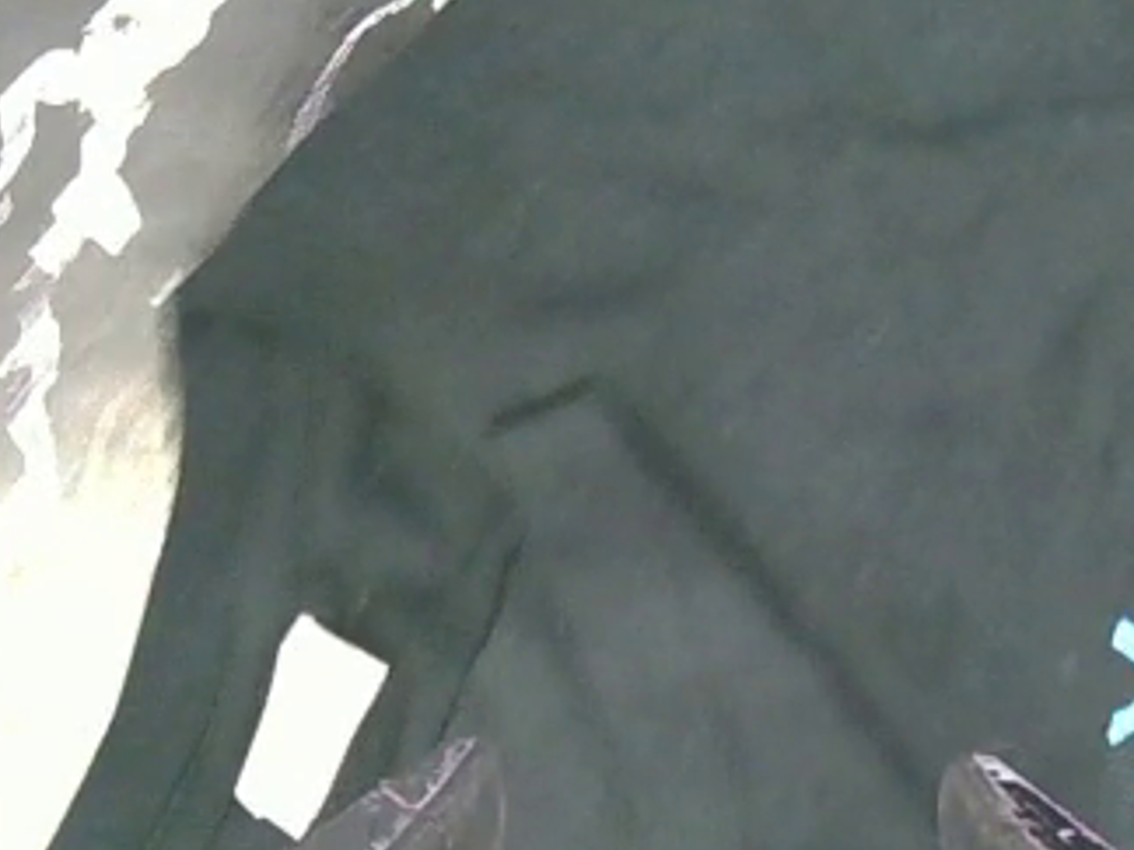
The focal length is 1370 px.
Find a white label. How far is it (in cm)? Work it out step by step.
Position in the image: (323, 690)
Endpoints: (259, 816), (342, 642)
Size in the image = sqrt((342 - 259)^2 + (816 - 642)^2) = 193 px
True size: about 4.0 cm
Distance from the camera = focal length * true size / size in the image = 1370 * 4.0 / 193 = 28.4 cm
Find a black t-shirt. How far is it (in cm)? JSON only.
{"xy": [992, 190], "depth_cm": 27.9}
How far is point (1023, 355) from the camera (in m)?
0.286
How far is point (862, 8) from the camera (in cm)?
26.9
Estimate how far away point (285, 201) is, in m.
0.259
